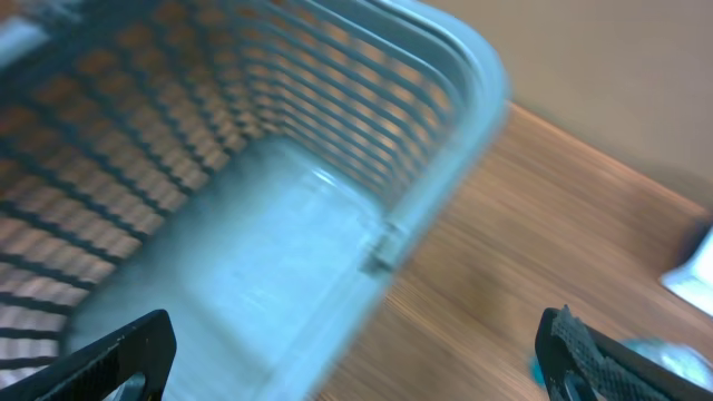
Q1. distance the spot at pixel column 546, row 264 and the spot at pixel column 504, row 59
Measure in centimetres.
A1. 30.7 centimetres

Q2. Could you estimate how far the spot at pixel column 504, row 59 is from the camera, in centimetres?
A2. 54.4 centimetres

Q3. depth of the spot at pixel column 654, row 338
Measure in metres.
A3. 0.434 metres

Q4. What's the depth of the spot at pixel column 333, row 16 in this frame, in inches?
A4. 11.5 inches

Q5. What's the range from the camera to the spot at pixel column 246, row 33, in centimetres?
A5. 36.6 centimetres

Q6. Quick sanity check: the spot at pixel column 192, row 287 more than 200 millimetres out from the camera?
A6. yes

